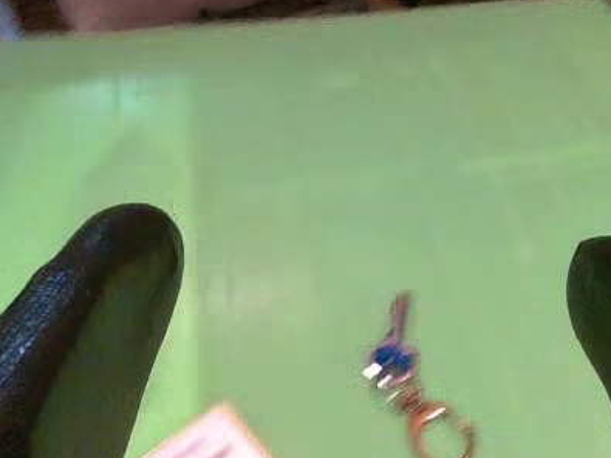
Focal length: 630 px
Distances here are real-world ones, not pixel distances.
- spatial distance point (x=226, y=321) to point (x=211, y=181): 3.7 inches
- which farther point (x=226, y=321) vs point (x=552, y=201): Point (x=552, y=201)
- point (x=211, y=181) depth (from camera): 13.7 inches
- viewer distance to point (x=339, y=243): 12.3 inches
- point (x=107, y=119) depth from viewpoint: 15.3 inches
- proximity winner point (x=432, y=378) vs point (x=121, y=107): Point (x=432, y=378)
- range point (x=121, y=107) to point (x=552, y=201): 10.5 inches
